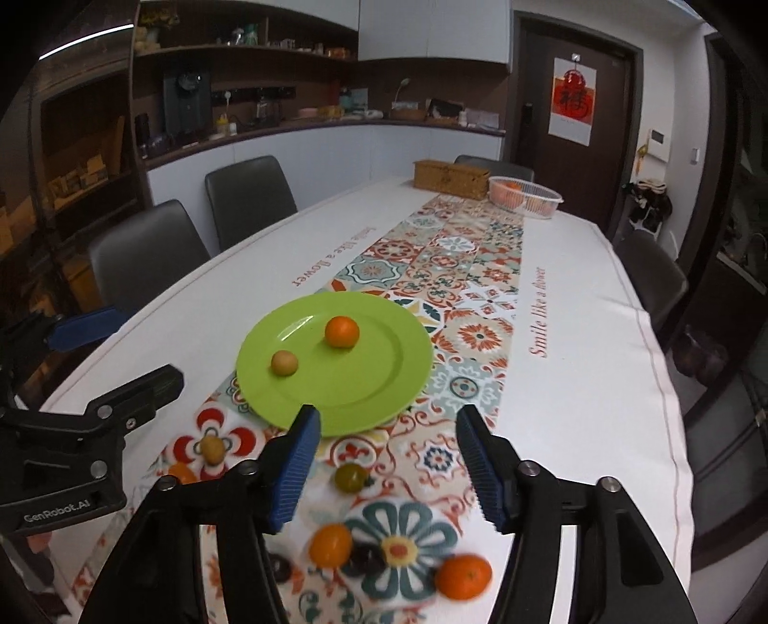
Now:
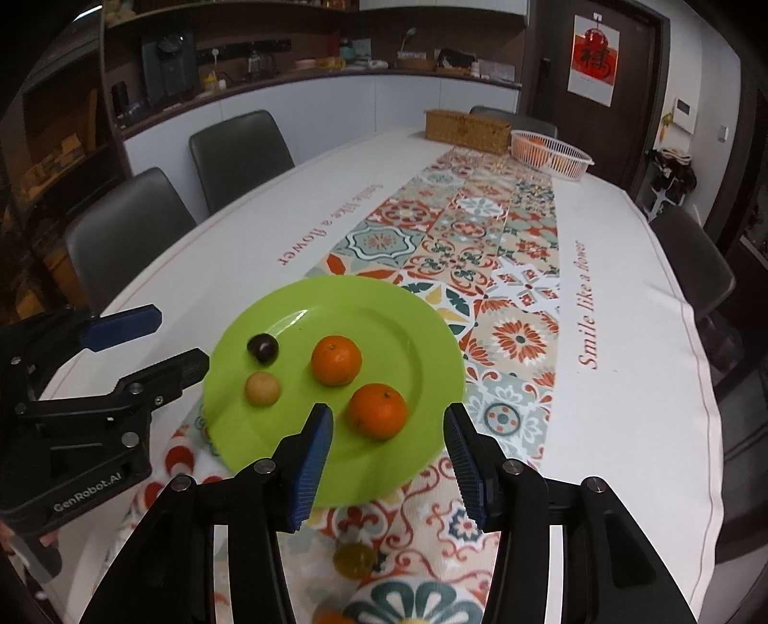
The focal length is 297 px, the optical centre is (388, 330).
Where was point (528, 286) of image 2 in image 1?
[490, 301]
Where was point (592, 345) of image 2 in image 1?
[542, 341]
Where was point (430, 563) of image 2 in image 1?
[410, 487]
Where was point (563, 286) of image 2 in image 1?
[520, 301]
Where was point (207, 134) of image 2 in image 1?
[220, 174]
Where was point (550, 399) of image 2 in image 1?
[503, 376]
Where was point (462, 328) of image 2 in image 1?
[434, 328]
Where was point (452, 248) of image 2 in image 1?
[429, 275]
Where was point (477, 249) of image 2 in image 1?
[450, 276]
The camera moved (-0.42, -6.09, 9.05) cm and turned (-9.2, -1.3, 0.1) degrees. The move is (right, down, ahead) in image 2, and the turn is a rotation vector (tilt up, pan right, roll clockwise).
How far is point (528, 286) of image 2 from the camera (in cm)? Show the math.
In image 1: (490, 301)
Lens distortion: too large to triangulate
Depth: about 32.7 cm
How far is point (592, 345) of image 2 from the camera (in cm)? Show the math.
In image 1: (542, 341)
Lens distortion: too large to triangulate
Depth: about 26.9 cm
